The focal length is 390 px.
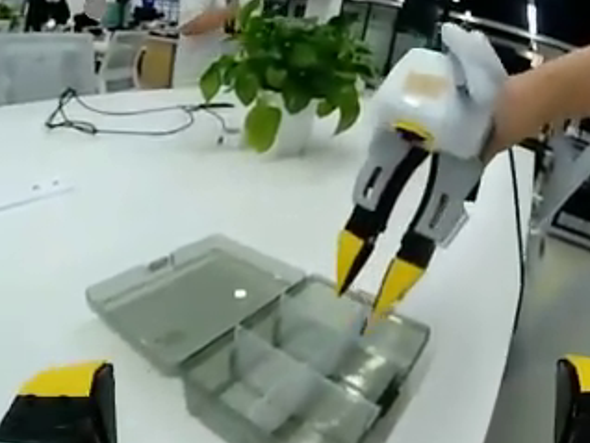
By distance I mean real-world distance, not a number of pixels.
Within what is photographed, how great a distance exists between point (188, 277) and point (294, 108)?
1.542ft

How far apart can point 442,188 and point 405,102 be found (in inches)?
3.01

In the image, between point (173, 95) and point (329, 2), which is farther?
point (329, 2)

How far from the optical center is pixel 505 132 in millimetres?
250

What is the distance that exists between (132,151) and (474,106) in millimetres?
619

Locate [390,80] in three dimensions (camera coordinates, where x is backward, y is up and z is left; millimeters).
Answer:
(-216, 83, -56)

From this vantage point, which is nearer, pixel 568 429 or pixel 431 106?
pixel 568 429

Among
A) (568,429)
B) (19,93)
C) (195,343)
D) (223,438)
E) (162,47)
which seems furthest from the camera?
(162,47)

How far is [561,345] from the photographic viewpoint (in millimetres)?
282

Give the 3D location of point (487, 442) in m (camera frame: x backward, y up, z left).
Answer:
(-0.257, -0.186, -0.152)

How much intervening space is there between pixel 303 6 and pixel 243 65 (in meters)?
5.066

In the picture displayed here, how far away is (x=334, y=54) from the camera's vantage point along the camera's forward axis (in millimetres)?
673

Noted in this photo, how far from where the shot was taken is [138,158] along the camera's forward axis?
640 millimetres

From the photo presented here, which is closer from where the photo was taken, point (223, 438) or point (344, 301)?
point (223, 438)

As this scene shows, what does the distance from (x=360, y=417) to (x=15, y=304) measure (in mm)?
300

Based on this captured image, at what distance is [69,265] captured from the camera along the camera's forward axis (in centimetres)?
35.0

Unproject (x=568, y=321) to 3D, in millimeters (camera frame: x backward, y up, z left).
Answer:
(-294, -100, -253)

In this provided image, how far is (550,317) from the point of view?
1.078ft

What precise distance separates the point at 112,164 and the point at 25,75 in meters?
0.636

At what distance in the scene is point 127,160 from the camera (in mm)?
624

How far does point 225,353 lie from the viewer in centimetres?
26.4

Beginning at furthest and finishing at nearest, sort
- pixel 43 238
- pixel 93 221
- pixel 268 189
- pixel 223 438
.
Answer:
pixel 268 189 > pixel 93 221 > pixel 43 238 > pixel 223 438

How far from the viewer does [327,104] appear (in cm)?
73.7
